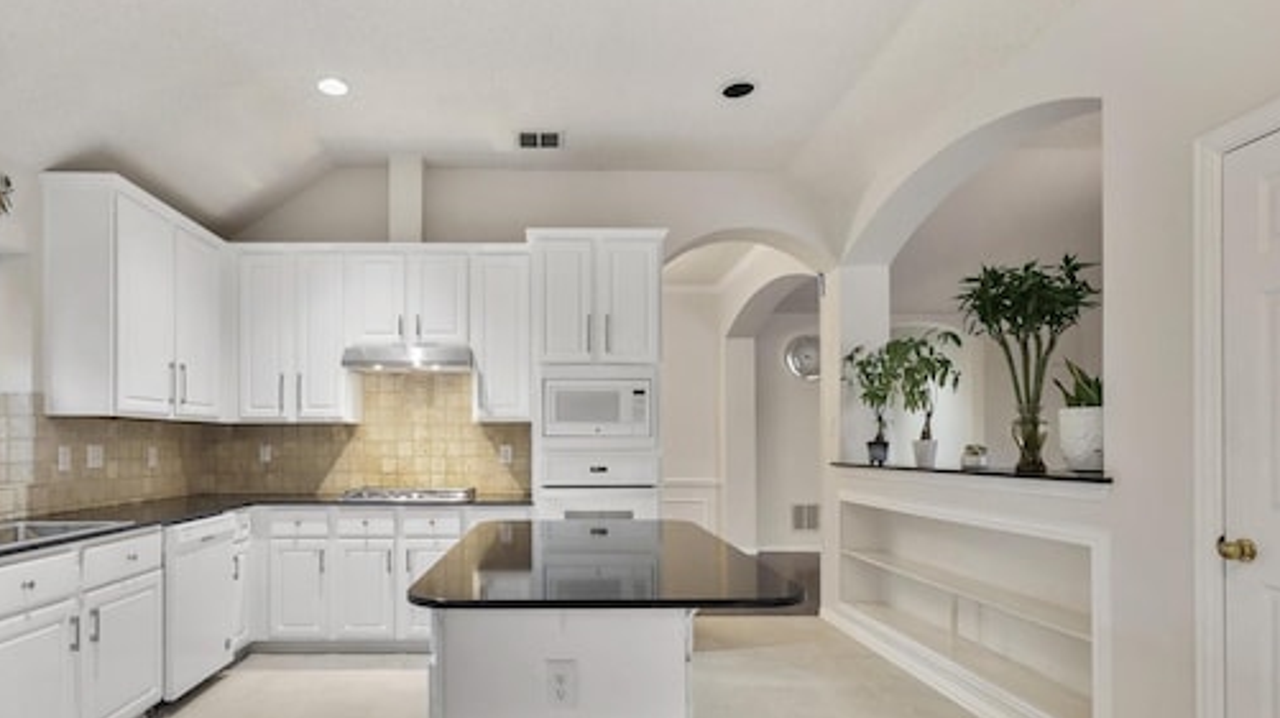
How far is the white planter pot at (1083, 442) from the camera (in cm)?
266.4
